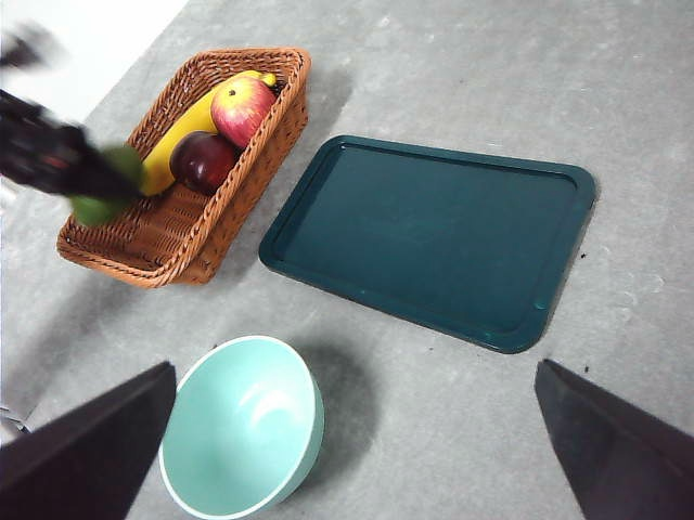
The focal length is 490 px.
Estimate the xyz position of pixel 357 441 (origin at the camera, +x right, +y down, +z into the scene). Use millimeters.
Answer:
(1, 131, 349)

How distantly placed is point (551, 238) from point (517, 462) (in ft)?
0.526

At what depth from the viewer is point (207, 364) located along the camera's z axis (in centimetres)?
36.8

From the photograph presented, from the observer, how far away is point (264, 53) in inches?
21.48

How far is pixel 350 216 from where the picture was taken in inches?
17.86

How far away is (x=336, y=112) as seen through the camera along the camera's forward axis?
0.541m

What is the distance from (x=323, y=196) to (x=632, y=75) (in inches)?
11.44

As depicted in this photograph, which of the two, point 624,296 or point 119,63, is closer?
point 624,296

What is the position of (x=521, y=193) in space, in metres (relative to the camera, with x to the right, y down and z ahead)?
(0.134, -0.053, 0.396)

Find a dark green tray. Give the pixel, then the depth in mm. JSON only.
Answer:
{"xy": [434, 237], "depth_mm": 407}

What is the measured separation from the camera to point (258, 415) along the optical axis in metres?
0.386

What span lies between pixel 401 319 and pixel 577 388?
0.281 meters

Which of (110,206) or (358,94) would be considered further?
(358,94)

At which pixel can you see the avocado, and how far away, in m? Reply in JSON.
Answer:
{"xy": [95, 210], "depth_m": 0.439}

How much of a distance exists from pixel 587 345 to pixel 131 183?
15.30 inches

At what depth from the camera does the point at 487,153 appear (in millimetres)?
435

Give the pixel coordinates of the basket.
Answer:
(185, 233)

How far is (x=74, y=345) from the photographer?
1.668 ft

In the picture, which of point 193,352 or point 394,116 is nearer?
point 193,352

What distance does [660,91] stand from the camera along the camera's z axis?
0.400 meters
